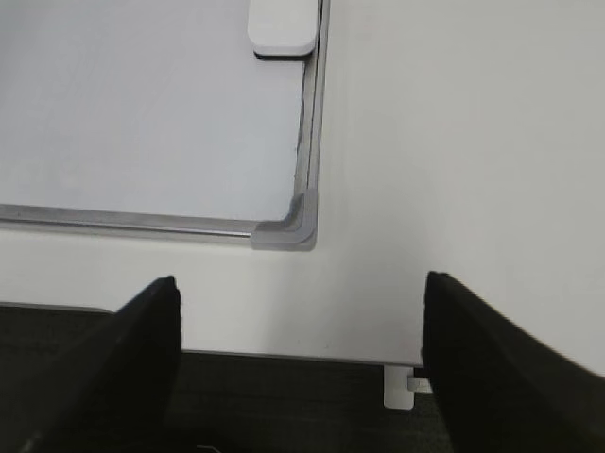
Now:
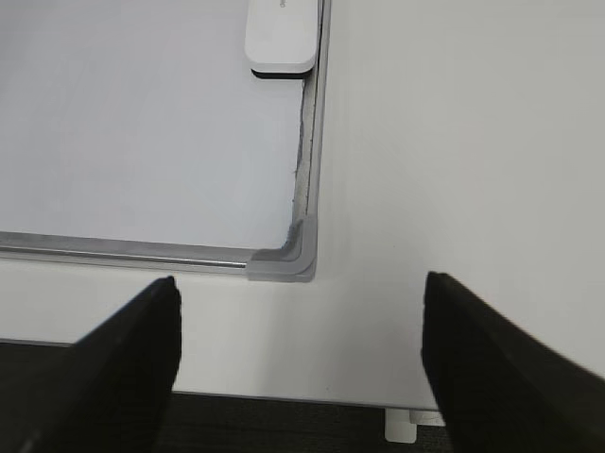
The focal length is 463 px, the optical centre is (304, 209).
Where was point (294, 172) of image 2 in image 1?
[295, 149]
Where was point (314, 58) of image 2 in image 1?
[314, 40]
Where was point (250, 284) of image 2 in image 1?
[254, 253]
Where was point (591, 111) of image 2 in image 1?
[578, 91]
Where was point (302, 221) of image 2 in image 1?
[303, 194]
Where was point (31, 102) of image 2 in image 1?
[44, 83]
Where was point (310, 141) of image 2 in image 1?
[310, 120]
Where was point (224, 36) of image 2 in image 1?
[227, 19]
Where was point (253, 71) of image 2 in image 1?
[256, 53]
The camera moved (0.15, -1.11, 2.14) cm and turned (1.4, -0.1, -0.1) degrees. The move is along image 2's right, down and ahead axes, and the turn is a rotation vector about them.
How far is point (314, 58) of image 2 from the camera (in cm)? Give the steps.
Same point in image 1: (314, 40)
Lens distortion: small
Without the rotation = (314, 40) rotated by (-1.4, 0.1, 0.1) degrees = (315, 53)
Parallax in y = 53 - 58 = -5 px, too small to triangulate
Estimated depth: about 39.7 cm
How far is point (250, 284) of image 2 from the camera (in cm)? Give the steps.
Same point in image 1: (254, 253)
Lens distortion: small
Without the rotation = (254, 253) rotated by (-1.4, 0.1, 0.1) degrees = (255, 264)
Parallax in y = 264 - 284 = -20 px
Pixels from centre = 264 - 209 = 55 px
Depth = (focal length * move down - pixels from centre * move ahead) / parallax = (463 * (-1.11) - 55 * 2.14) / (-20) = (-513.93 - 117.7) / (-20) = -631.63 / (-20) = 31.6 cm
